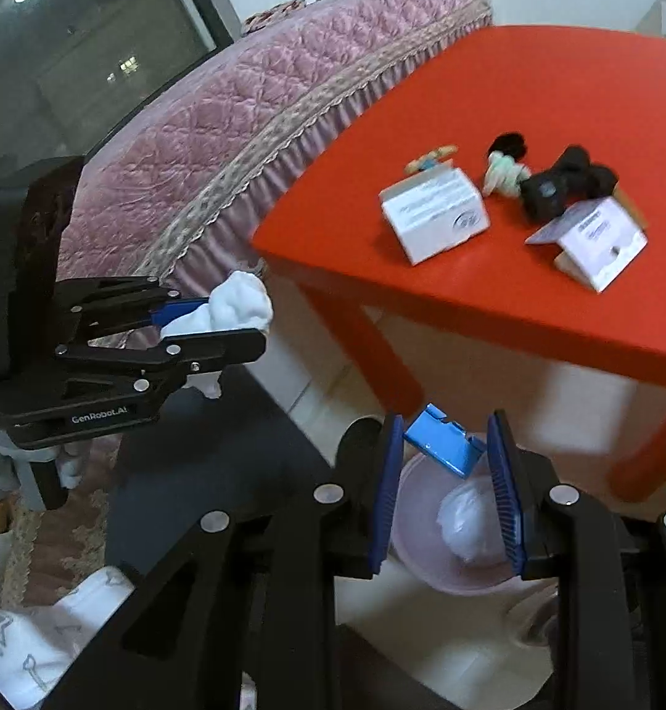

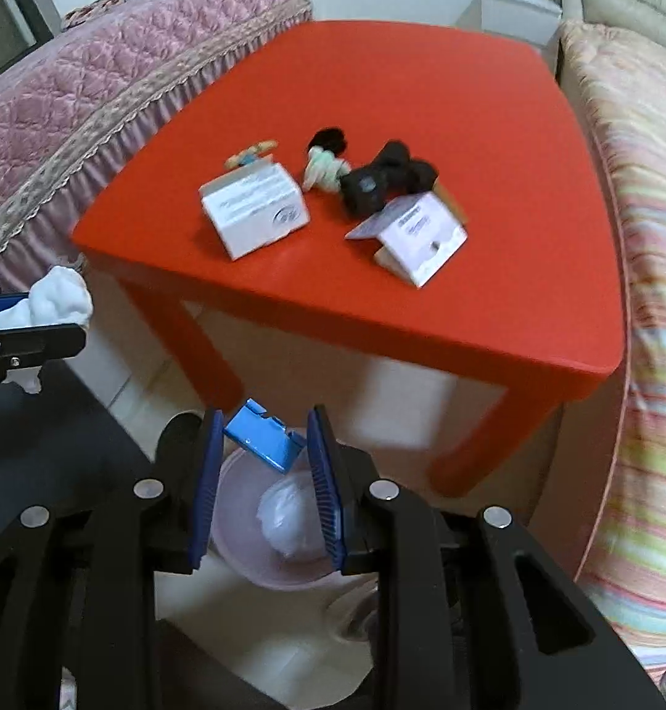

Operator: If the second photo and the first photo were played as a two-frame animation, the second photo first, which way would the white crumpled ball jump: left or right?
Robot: Right
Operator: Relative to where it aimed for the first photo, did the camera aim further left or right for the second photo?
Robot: Right
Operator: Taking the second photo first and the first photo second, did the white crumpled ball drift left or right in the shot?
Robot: Right
